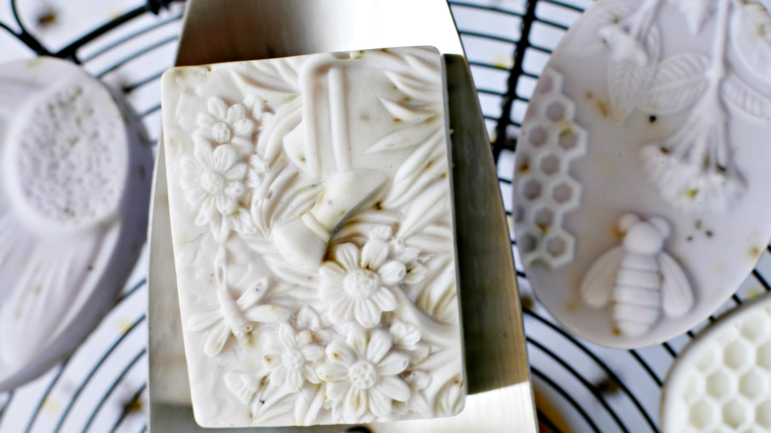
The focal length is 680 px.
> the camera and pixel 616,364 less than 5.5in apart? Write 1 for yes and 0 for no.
0
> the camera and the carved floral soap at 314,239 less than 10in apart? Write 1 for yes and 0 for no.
1
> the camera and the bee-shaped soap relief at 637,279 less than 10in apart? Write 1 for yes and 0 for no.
1
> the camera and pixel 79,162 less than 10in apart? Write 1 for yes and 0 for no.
1
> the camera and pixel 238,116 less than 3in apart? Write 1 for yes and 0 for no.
0
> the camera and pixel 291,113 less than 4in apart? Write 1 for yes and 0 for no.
0
